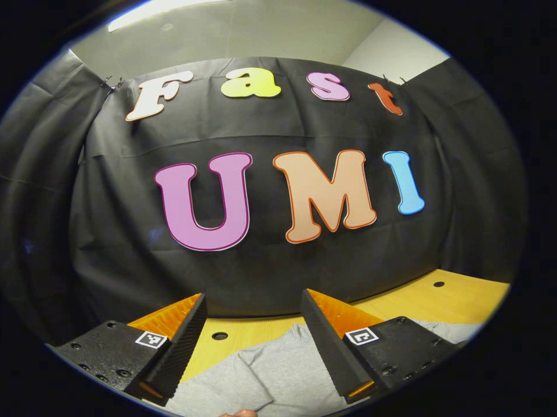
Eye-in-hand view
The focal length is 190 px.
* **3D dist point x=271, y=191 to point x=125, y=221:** 0.503m
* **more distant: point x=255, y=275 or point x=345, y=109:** Point x=345, y=109
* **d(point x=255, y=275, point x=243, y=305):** 0.137m
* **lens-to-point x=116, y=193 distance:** 0.457m
